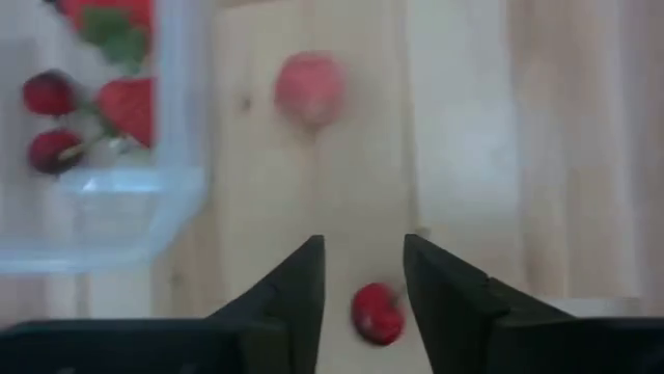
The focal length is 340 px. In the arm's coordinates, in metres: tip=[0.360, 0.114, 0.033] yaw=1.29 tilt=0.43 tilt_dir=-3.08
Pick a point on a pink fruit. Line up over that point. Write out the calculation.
Pink fruit: at (309, 88)
Going straight down, the gripper lands at: (372, 234)
Offset right in the image ≈ -0.025 m
Offset up in the image ≈ 0.061 m
Image right, in the arm's axes = (cos(yaw), sin(yaw)) = (cos(1.29), sin(1.29)) = (0.277, 0.961)
Image up, in the arm's axes = (-sin(yaw), cos(yaw)) = (-0.961, 0.277)
Move = offset right × image right + offset up × image up = -0.025 × (0.277, 0.961) + 0.061 × (-0.961, 0.277) = (-0.066, -0.007) m
Target = tip + move = (0.360, 0.114) + (-0.066, -0.007) = (0.294, 0.107) m
Distance to move = √((-0.066)² + (-0.007)²) = 0.066 m
Lined up before moving (within 0.02 m)? 0.066 ≥ 0.02, so no
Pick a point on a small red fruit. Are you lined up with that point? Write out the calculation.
Small red fruit: at (377, 315)
Going straight down, the gripper lands at: (372, 234)
Offset right in the image ≈ 0.003 m
Offset up in the image ≈ -0.031 m
Image right, in the arm's axes = (cos(yaw), sin(yaw)) = (cos(1.29), sin(1.29)) = (0.277, 0.961)
Image up, in the arm's axes = (-sin(yaw), cos(yaw)) = (-0.961, 0.277)
Move = offset right × image right + offset up × image up = 0.003 × (0.277, 0.961) + (-0.031) × (-0.961, 0.277) = (0.031, -0.006) m
Target = tip + move = (0.360, 0.114) + (0.031, -0.006) = (0.391, 0.108) m
Distance to move = √(0.031² + (-0.006)²) = 0.032 m
Lined up (within 0.02 m)? 0.032 ≥ 0.02, so no
